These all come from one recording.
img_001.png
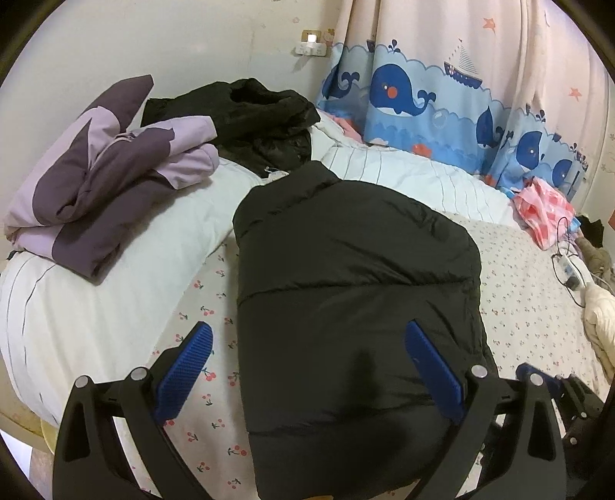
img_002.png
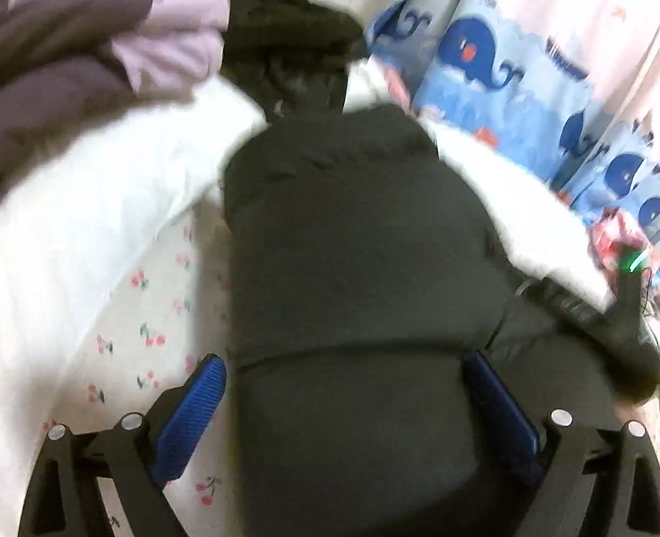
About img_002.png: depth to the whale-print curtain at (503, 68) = 705mm
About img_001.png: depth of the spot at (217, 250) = 361mm
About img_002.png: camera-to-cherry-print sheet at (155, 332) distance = 171mm
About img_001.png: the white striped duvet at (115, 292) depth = 201mm
